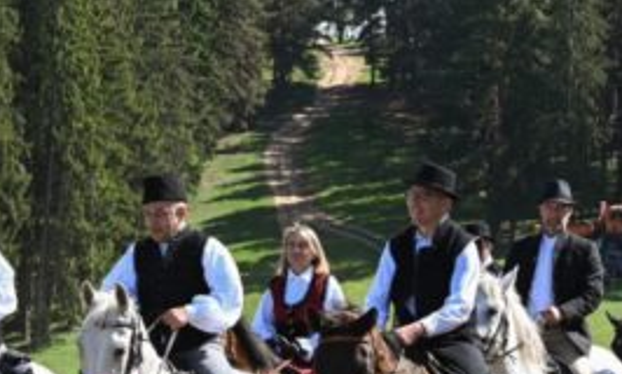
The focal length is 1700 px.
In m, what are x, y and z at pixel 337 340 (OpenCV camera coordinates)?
(0.16, 0.93, 10.32)

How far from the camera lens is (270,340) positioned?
15.3 m

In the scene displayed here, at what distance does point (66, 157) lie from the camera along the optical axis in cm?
7530

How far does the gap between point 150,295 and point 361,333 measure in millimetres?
2383

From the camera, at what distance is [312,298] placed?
14897mm

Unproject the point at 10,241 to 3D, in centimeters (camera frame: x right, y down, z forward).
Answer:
(-1252, 229, 7099)

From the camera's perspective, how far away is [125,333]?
10.7 meters

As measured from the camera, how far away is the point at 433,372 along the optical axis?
11476mm

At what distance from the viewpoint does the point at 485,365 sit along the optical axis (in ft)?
38.9

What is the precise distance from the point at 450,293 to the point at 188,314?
1.82 metres

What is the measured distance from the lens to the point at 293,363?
1413 cm

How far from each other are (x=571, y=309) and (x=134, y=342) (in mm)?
4642

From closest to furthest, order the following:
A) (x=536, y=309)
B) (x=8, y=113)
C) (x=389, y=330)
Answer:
(x=389, y=330) → (x=536, y=309) → (x=8, y=113)

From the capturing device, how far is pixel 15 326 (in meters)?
79.8

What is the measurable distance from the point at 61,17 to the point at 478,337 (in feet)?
217

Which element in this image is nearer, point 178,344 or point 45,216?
point 178,344

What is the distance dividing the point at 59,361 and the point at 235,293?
58.2m

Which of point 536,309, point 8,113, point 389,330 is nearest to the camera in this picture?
point 389,330

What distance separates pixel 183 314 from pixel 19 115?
212 feet

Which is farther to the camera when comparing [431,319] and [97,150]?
[97,150]

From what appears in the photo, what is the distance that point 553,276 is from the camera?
1475cm

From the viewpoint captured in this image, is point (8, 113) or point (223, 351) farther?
point (8, 113)

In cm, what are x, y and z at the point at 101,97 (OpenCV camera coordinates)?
(-970, -416, 7916)
